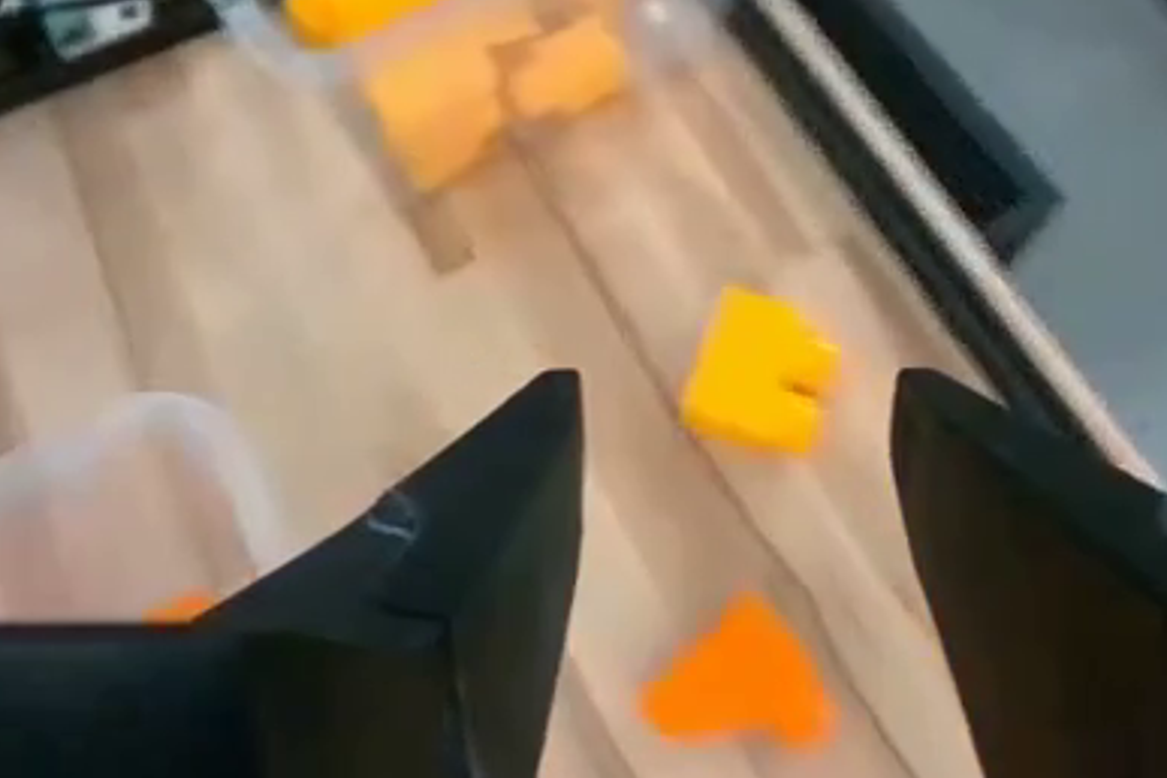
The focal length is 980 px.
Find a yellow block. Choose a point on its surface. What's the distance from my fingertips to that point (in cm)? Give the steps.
Where the fingertips would meet: pixel (764, 418), depth ~ 10.9 cm
Yellow block: pixel (764, 369), depth ~ 44.0 cm
Ahead = object depth - fingertip depth = 44.0 - 10.9 = 33.1 cm
Right of the fingertips ~ 3.2 cm
Down from the fingertips ~ 3.4 cm
Straight-line distance = sqrt(ahead**2 + right**2 + down**2) = sqrt(33.1**2 + 3.2**2 + 3.4**2) = 33.4 cm
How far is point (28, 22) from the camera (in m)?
0.515
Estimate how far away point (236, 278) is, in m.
0.486
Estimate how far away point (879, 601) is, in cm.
42.6
